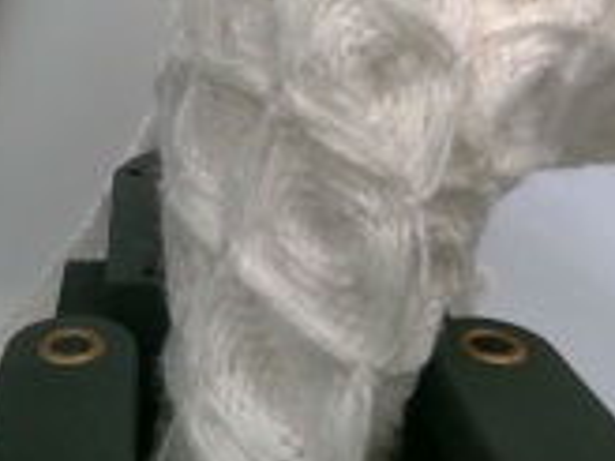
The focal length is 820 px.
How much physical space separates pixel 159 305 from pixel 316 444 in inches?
1.00

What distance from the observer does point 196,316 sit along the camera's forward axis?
0.229 ft

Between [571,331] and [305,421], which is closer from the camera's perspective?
[305,421]

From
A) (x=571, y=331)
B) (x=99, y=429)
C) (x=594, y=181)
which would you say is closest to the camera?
(x=99, y=429)

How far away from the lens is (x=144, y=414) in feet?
0.254

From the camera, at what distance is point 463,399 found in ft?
0.234

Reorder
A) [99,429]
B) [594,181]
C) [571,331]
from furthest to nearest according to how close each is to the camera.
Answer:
[594,181] → [571,331] → [99,429]

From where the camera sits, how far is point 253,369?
0.068m

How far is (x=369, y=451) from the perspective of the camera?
0.073 m

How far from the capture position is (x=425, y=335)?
7.2 cm

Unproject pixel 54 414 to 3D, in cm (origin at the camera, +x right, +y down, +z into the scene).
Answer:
(-2.0, 1.5, 6.4)

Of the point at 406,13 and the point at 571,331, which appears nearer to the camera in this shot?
the point at 406,13

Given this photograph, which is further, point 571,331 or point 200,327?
point 571,331

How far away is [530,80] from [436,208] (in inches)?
0.52

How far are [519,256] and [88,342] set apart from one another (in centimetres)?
23.2

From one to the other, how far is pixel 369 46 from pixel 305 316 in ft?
0.072

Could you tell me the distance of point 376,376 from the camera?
0.069m

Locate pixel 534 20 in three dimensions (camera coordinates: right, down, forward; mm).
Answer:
(19, -18, 72)

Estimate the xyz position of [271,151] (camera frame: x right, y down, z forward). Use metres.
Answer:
(-0.003, -0.006, 0.066)

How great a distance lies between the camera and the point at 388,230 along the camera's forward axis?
66 millimetres

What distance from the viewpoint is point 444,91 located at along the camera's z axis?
6.7 cm

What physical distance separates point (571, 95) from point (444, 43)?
16 mm
